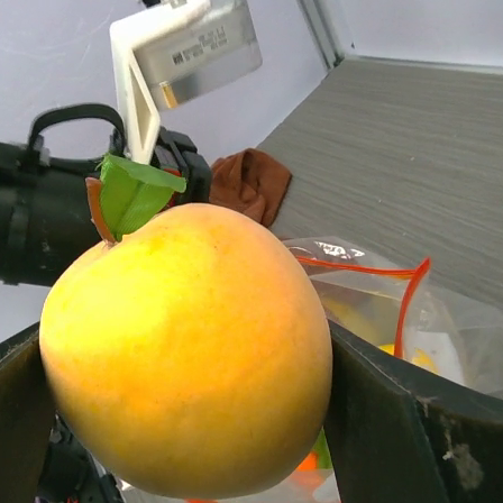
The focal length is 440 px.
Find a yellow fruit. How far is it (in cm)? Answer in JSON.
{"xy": [185, 347], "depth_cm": 9.3}
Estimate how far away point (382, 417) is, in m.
0.094
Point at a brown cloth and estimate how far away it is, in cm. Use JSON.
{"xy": [250, 182], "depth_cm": 68.2}
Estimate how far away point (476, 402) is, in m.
0.077
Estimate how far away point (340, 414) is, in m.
0.119
